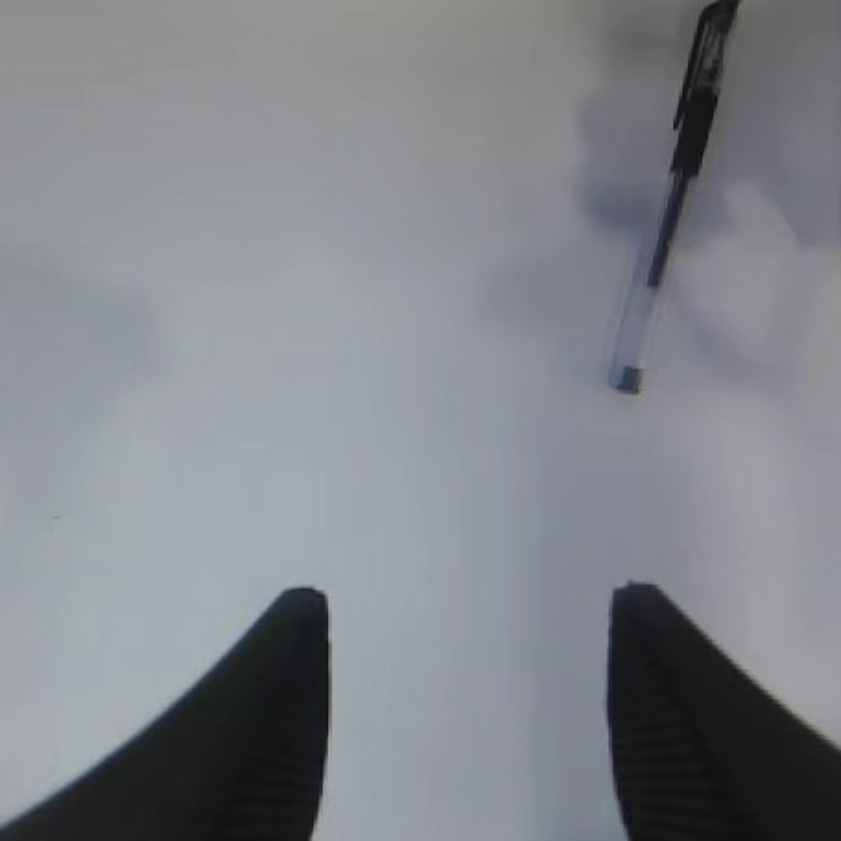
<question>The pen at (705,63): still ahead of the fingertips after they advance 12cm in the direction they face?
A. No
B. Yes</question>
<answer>B</answer>
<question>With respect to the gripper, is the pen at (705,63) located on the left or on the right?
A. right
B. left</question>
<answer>A</answer>
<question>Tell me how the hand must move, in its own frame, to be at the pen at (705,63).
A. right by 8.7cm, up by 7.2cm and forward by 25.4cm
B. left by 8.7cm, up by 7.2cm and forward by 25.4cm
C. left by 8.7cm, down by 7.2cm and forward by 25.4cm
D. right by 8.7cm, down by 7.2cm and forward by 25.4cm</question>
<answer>A</answer>
